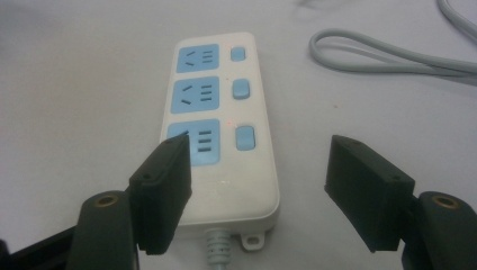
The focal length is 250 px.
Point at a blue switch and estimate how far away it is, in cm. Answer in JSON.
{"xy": [244, 132], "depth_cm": 15.4}
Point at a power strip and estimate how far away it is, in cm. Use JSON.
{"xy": [216, 109], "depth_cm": 16.7}
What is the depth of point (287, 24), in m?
0.269
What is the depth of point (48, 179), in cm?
18.1
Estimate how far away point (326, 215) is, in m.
0.149
